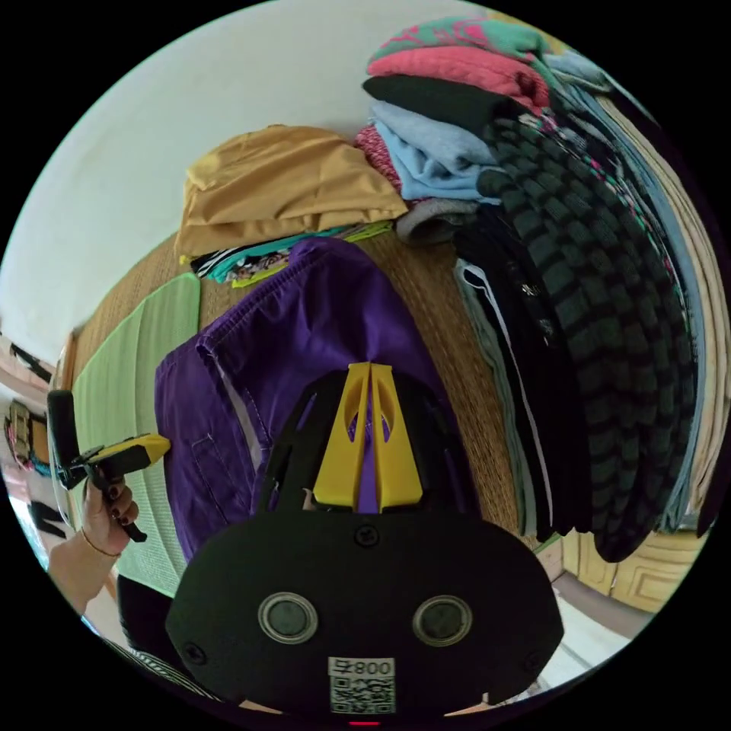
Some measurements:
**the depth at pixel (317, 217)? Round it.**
approximately 0.25 metres

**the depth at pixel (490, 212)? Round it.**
approximately 0.17 metres

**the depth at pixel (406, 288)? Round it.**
approximately 0.29 metres

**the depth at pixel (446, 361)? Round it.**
approximately 0.26 metres

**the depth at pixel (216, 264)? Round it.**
approximately 0.26 metres

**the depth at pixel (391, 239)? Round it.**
approximately 0.31 metres

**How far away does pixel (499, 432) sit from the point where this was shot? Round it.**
approximately 0.22 metres

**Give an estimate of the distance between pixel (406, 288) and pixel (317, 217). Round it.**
approximately 0.16 metres

